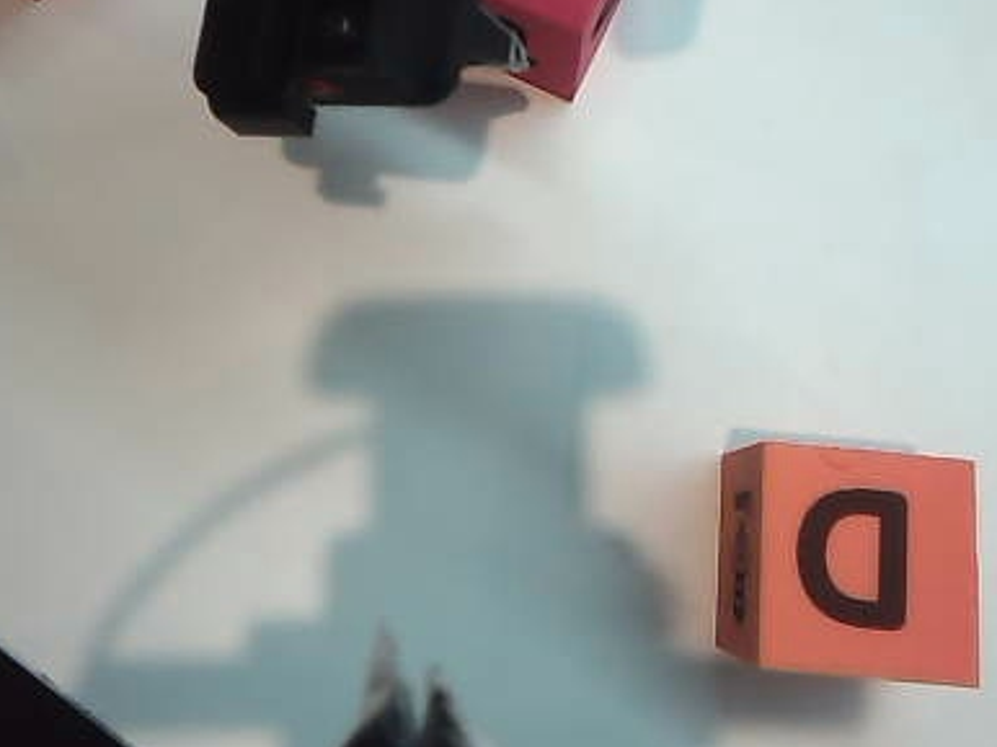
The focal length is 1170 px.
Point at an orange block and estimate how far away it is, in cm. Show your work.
Position in the image: (851, 554)
Endpoints: (841, 672), (860, 451)
Span in the image = √((860 − 841)² + (672 − 451)²) = 222 px
True span ≈ 5.0 cm
Distance from the camera = focal length × true span ÷ span in the image = 1170 × 5.0 ÷ 222 = 26.4 cm
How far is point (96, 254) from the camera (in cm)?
33.3
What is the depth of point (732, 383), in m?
0.330
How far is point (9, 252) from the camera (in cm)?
33.3
